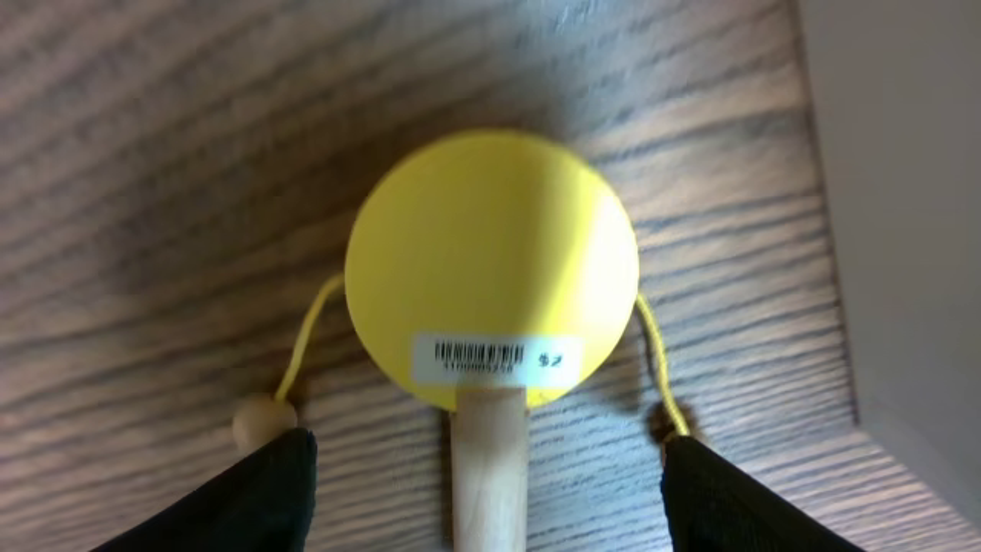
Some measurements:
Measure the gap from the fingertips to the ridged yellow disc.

approx 0.041m

